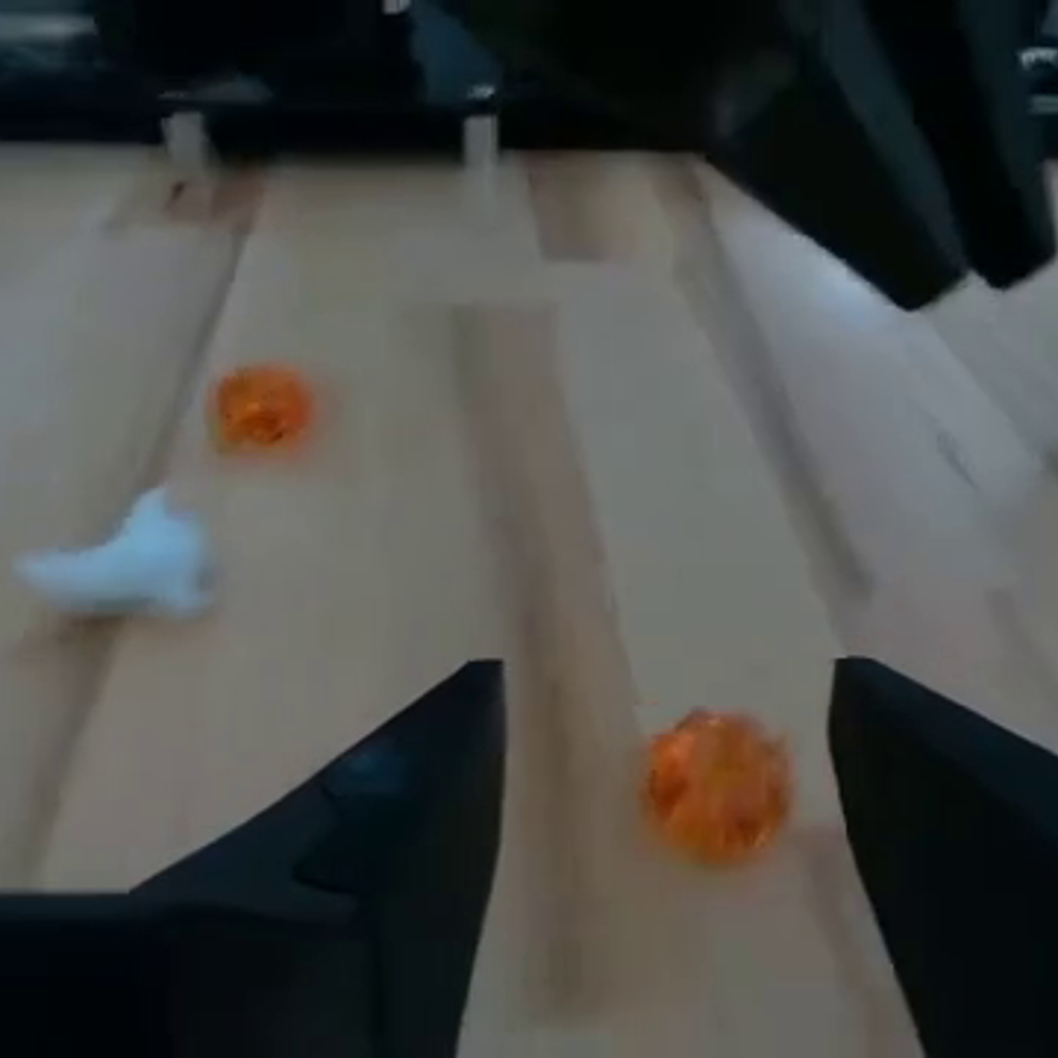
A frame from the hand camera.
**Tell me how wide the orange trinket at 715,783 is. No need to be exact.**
1 inch

